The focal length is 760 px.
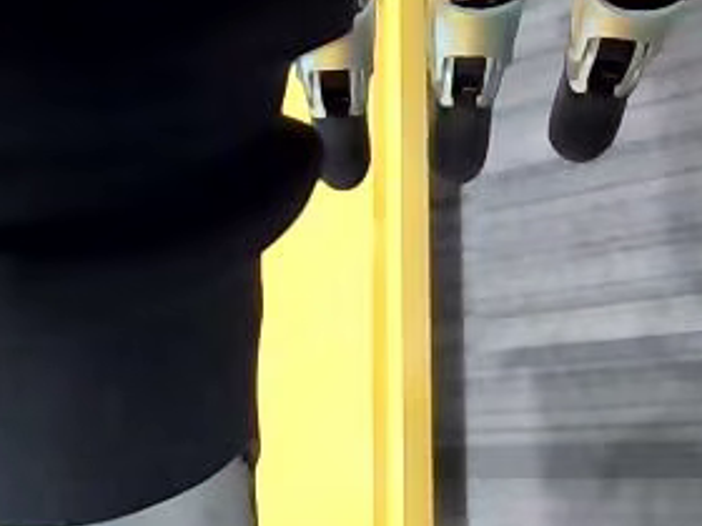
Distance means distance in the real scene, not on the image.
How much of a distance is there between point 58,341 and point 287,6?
3.0 cm

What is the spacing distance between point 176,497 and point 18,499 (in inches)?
0.44

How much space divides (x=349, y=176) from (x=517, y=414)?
516mm

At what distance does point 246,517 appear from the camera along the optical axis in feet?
0.218

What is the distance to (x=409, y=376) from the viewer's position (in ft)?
1.620

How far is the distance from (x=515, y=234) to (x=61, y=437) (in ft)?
2.148

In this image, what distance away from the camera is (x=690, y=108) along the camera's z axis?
63.7 cm

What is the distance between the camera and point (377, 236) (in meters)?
0.506

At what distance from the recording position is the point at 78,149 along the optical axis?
4.6cm

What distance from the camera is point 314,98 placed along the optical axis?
0.156 m

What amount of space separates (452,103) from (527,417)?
494 millimetres

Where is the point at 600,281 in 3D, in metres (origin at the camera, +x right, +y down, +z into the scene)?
(0.208, 0.016, 0.639)

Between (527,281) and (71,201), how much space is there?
2.116 feet

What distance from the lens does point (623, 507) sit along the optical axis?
0.589m

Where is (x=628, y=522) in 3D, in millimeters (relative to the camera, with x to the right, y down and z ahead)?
(219, 204, 585)

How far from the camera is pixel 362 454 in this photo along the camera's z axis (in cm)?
47.5

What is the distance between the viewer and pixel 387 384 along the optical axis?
480 millimetres

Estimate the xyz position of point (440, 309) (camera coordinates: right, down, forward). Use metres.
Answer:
(0.083, 0.043, 0.704)
